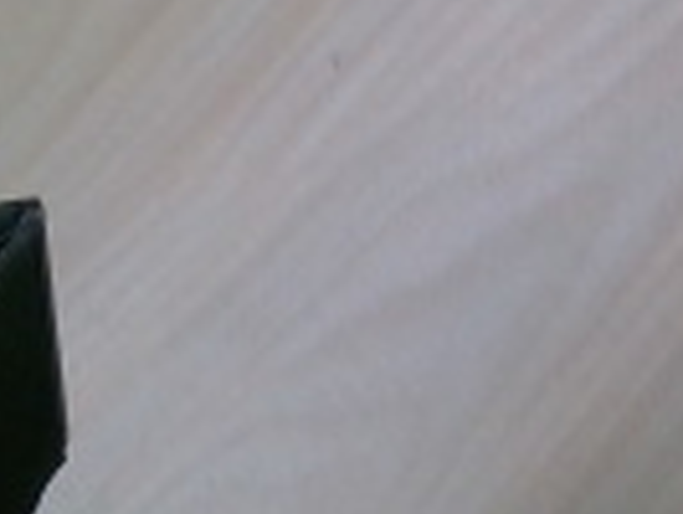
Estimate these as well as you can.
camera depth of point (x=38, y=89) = 26.7 centimeters.
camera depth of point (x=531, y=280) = 21.9 centimeters.
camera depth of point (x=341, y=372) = 22.4 centimeters.
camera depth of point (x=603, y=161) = 22.3 centimeters.
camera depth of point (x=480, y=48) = 24.0 centimeters.
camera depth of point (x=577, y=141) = 22.6 centimeters.
